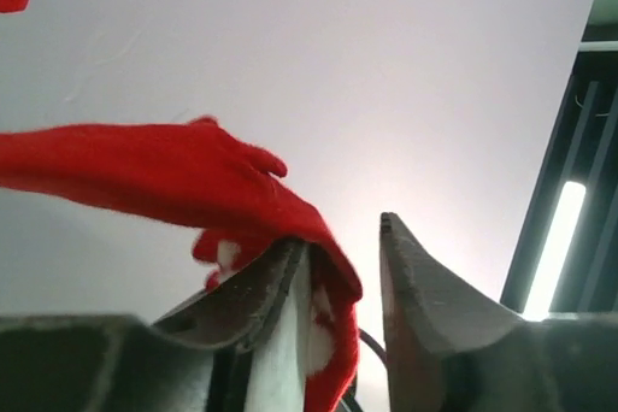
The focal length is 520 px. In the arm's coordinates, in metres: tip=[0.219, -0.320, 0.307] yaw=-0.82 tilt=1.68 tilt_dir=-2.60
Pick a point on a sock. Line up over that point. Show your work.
Sock: at (243, 209)
Spot straight below the gripper: (225, 204)
Offset right in the picture ≈ 0.001 m
Offset up in the picture ≈ 0.001 m
Picture right, in the arm's axes = (cos(yaw), sin(yaw)) = (cos(-0.82), sin(-0.82)) = (0.682, -0.731)
Picture up, in the arm's axes = (-sin(yaw), cos(yaw)) = (0.731, 0.682)
Move = offset right * picture right + offset up * picture up = 0.001 * (0.682, -0.731) + 0.001 * (0.731, 0.682) = (0.001, 0.000) m
Target = tip + move = (0.219, -0.320) + (0.001, 0.000) = (0.220, -0.320) m
Length of the move = sqrt(0.001^2 + 0.000^2) = 0.001 m
Lined up before moving (within 0.02 m)? 0.001 < 0.02, so yes
